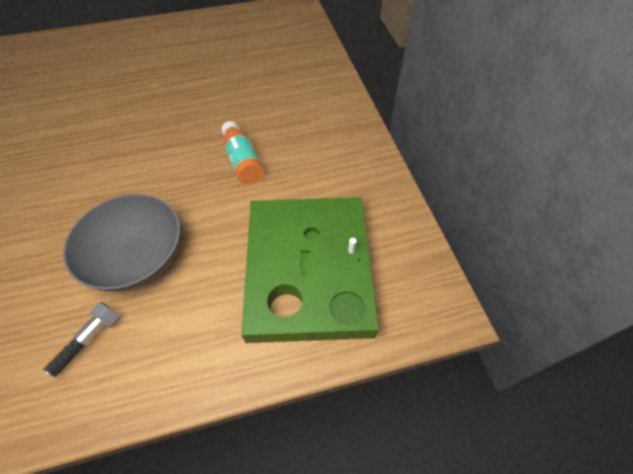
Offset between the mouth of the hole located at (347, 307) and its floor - 0.6 centimetres
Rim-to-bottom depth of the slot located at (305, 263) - 0.6 centimetres
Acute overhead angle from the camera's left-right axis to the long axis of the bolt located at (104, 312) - 58 deg
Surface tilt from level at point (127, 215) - 55 deg
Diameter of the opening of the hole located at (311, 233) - 2.3 centimetres
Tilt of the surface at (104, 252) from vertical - 54 deg
